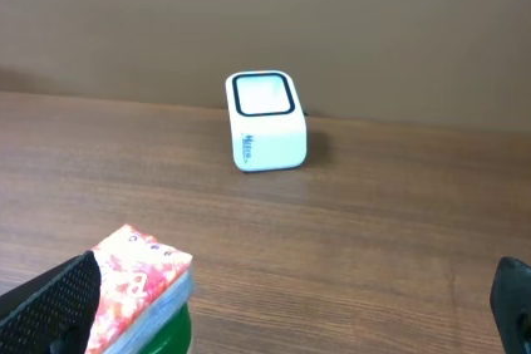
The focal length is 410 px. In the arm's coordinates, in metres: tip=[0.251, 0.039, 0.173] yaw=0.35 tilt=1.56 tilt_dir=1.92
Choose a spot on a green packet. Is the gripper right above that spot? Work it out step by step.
Green packet: pixel (172, 329)
Spot straight below the gripper: below the image
Gap right in the image: about -0.057 m
Gap up in the image: about 0.060 m
Image right, in the arm's axes = (cos(yaw), sin(yaw)) = (cos(0.35), sin(0.35)) = (0.939, 0.343)
Image up, in the arm's axes = (-sin(yaw), cos(yaw)) = (-0.343, 0.939)
Move = gap right * image right + gap up * image up = -0.057 * (0.939, 0.343) + 0.060 * (-0.343, 0.939) = (-0.074, 0.037) m
Goal = tip + move = (0.251, 0.039) + (-0.074, 0.037) = (0.177, 0.076) m
Length of the move = sqrt((-0.074)^2 + 0.037^2) = 0.083 m
Lined up (within 0.02 m)? 0.083 >= 0.02, so no
